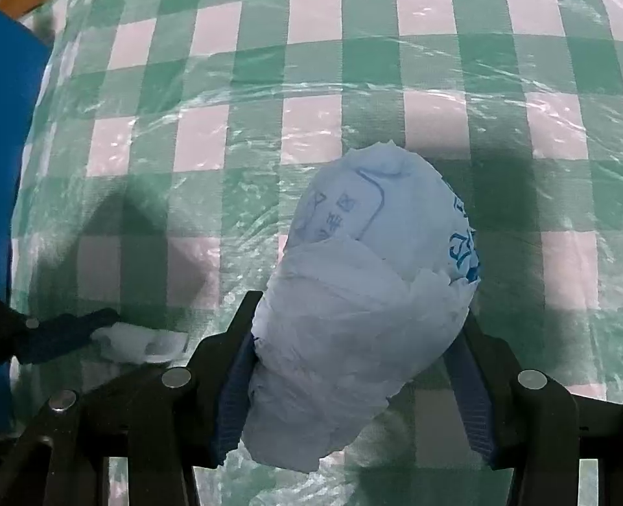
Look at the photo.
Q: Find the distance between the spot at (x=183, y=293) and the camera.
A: Approximately 191 mm.
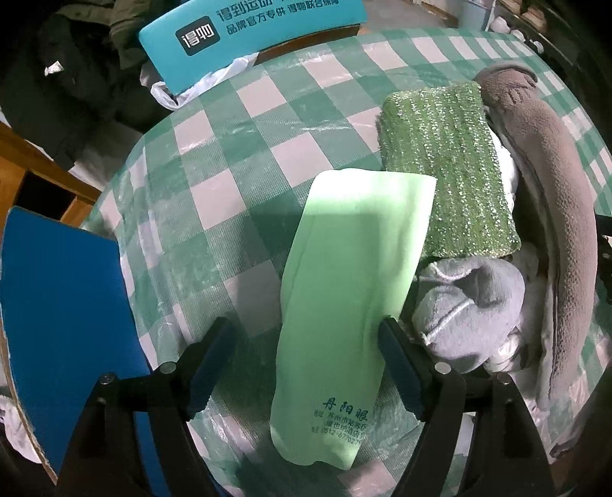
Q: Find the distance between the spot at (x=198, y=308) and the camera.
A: Approximately 121 mm.
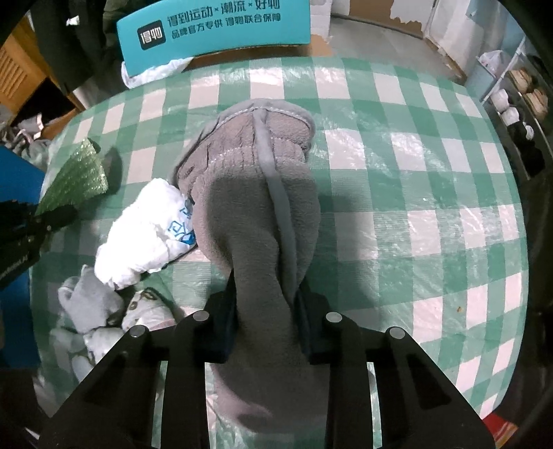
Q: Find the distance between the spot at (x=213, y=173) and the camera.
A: Approximately 105 mm.
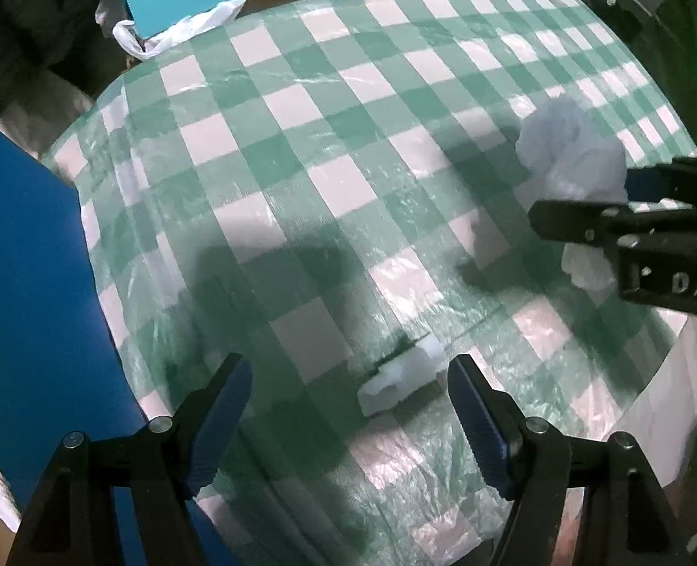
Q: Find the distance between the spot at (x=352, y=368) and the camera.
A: Approximately 164 mm.
